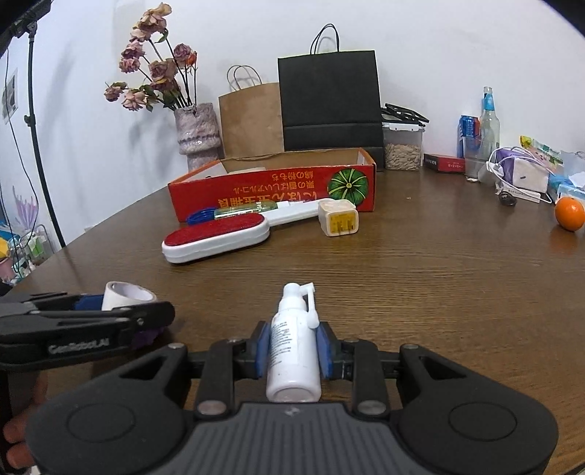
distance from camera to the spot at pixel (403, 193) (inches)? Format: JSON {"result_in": 18.2}
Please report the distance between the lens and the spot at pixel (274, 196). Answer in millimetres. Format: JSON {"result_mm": 398}
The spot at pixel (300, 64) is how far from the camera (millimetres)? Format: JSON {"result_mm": 563}
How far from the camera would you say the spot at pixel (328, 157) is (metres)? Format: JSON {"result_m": 0.568}
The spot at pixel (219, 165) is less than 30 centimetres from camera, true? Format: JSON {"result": false}
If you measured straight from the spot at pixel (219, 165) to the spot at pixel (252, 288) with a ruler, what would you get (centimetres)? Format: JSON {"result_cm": 44.7}
